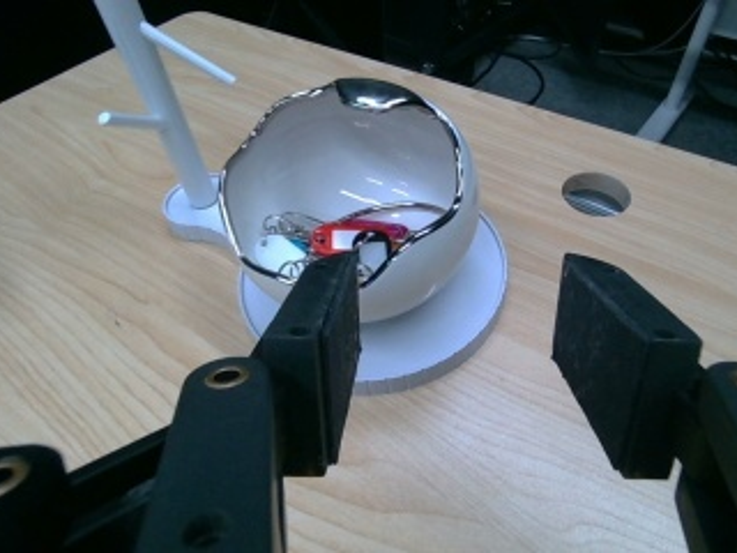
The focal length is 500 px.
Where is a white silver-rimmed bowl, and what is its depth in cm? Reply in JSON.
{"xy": [353, 155], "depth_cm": 30.8}
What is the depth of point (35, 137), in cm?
45.2
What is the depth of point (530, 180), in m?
0.38
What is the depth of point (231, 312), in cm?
31.5
